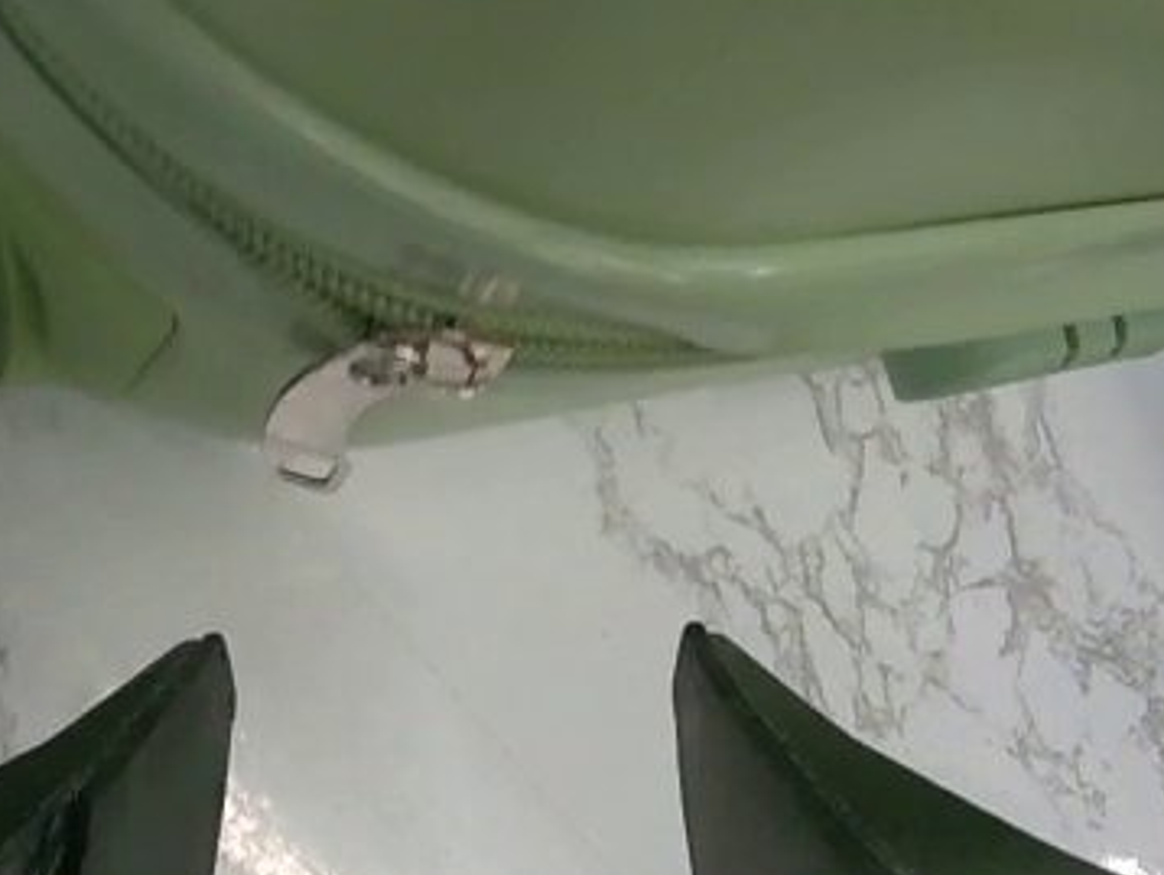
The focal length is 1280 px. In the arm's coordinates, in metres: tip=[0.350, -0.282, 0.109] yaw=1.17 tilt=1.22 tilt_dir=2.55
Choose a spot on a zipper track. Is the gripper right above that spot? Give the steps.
Zipper track: pixel (362, 307)
Going straight down, the gripper lands at: (208, 750)
Error right in the image ≈ -0.018 m (measured parallel to the ground, though from here the point appears right of the landing spot)
Error up in the image ≈ 0.036 m
Image right, in the arm's axes = (cos(yaw), sin(yaw)) = (cos(1.17), sin(1.17)) = (0.390, 0.921)
Image up, in the arm's axes = (-sin(yaw), cos(yaw)) = (-0.921, 0.390)
Move = error right × image right + error up × image up = -0.018 × (0.390, 0.921) + 0.036 × (-0.921, 0.390) = (-0.040, -0.003) m
New position = tip + move = (0.350, -0.282) + (-0.040, -0.003) = (0.310, -0.285) m
Distance to move = √((-0.040)² + (-0.003)²) = 0.040 m
Lined up (within 0.02 m)? 0.040 ≥ 0.02, so no
